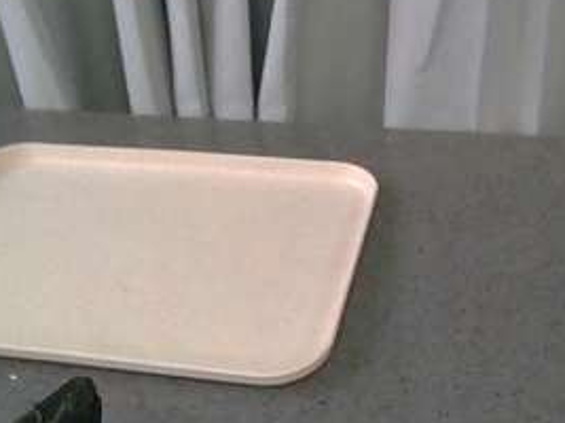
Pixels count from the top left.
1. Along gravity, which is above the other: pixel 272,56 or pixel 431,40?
Pixel 431,40.
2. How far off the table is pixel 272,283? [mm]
0 millimetres.
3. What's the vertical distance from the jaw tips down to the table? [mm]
239 millimetres.
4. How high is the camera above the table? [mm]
312 millimetres.
